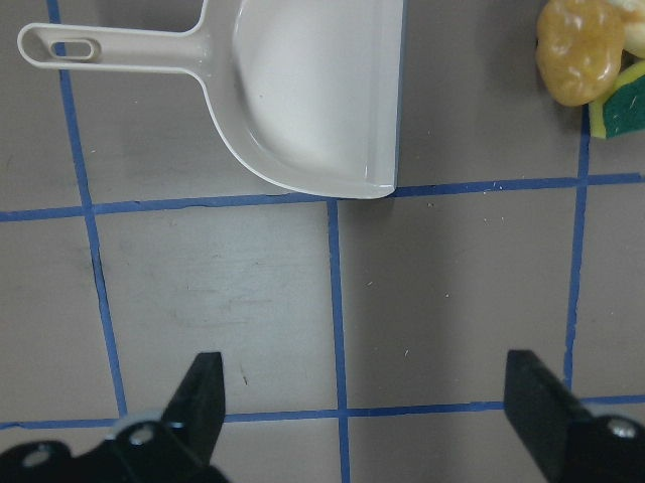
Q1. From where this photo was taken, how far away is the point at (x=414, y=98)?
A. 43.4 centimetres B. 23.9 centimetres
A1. A

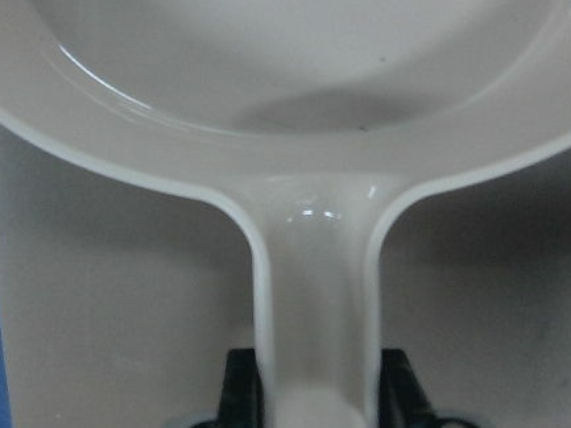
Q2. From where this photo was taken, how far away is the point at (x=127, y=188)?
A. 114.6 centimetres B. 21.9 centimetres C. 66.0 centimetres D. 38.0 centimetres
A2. B

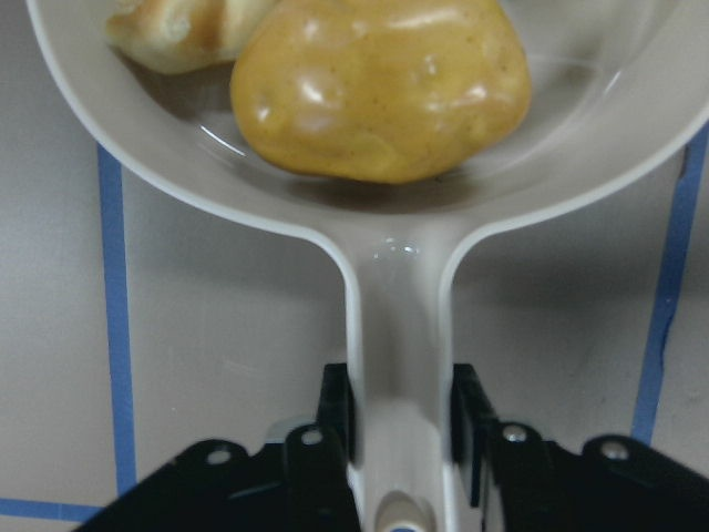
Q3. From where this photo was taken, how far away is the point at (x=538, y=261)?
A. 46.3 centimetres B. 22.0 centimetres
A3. B

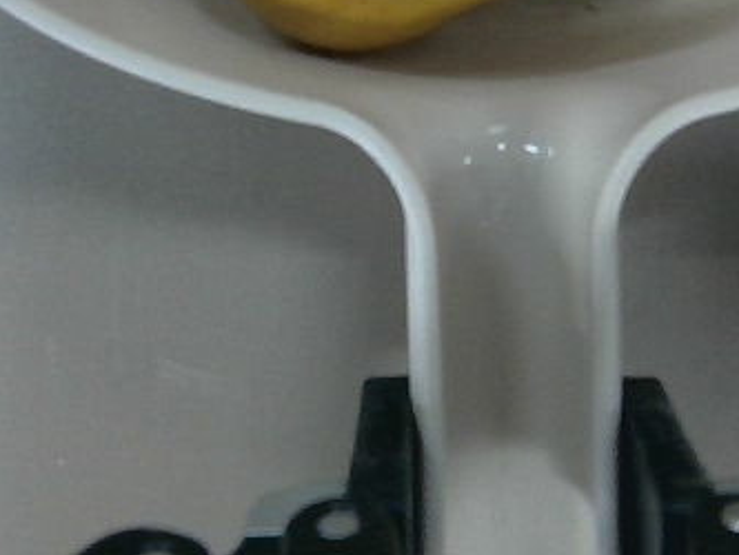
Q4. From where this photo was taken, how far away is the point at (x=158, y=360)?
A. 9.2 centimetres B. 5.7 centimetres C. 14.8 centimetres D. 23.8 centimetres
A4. D

